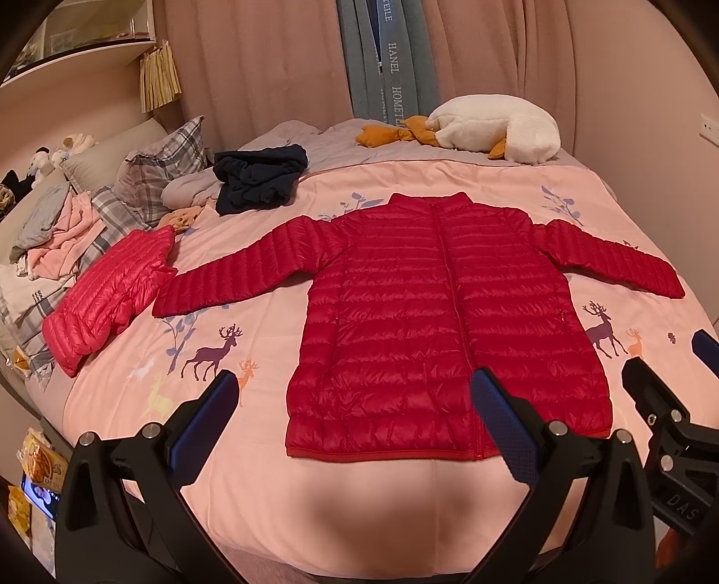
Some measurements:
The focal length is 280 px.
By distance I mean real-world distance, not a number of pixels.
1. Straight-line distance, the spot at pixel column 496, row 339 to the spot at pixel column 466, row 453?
~6.1 inches
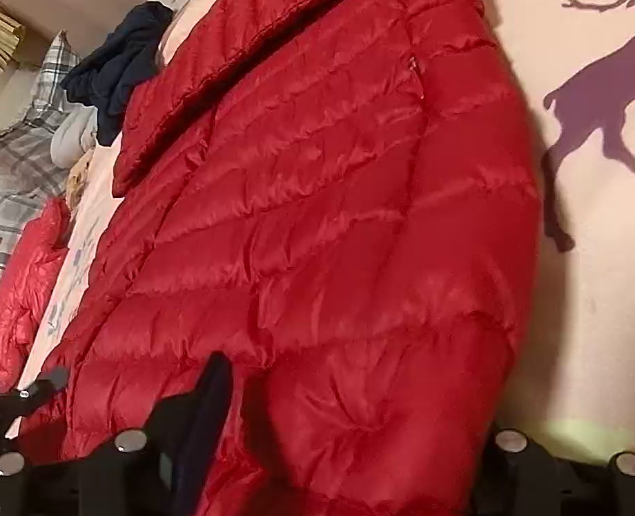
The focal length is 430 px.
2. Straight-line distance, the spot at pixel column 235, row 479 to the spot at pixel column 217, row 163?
~7.0 inches
